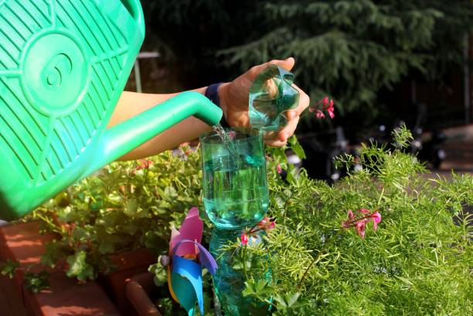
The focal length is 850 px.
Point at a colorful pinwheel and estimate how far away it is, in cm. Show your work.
Position in the image: (188, 262)
Edges: (188, 314), (191, 208)
Span in the image = sqrt((191 - 188)^2 + (314 - 208)^2) = 106 px
Physical span ≈ 15.0 cm
Depth = focal length * physical span / span in the image = 850 * 15.0 / 106 = 120.3 cm
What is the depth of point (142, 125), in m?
0.994
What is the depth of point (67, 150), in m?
0.902
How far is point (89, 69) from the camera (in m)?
0.910
